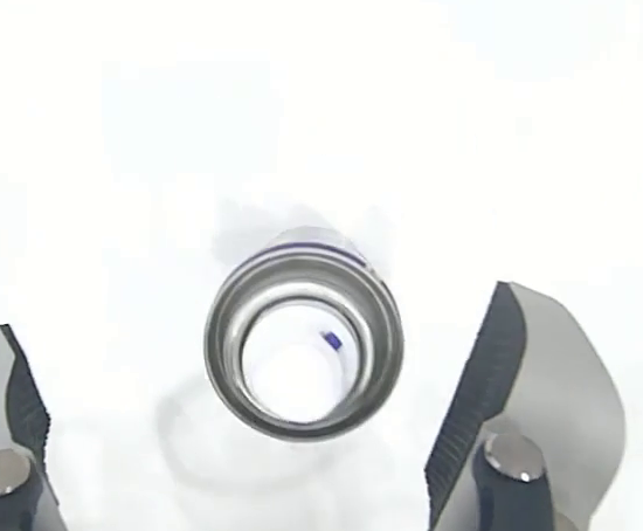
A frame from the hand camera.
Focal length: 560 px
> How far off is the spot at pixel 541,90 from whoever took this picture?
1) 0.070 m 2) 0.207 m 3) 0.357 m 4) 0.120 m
2
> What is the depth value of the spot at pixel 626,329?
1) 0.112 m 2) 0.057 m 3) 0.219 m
3
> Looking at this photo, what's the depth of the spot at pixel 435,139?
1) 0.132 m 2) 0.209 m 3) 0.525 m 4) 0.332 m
2
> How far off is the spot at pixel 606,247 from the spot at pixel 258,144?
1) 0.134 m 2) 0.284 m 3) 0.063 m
1
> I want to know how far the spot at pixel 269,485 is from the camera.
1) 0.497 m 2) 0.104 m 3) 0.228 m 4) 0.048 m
3
